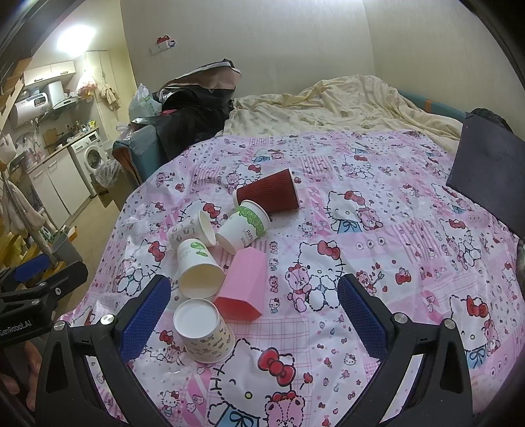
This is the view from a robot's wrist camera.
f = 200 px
Operator: To make the pink hexagonal cup at <239, 300> as far from the camera as the white cup at <248, 223>, which way would the pink hexagonal cup at <239, 300> need to move, away from the camera or toward the camera? Format: JSON
Robot: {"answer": "away from the camera"}
Operator: A scan reads the image's pixels row by row starting from the bottom. Which does it reach first, the pink hexagonal cup at <239, 300> or the white cup at <248, 223>? Format: JSON
Robot: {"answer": "the pink hexagonal cup"}
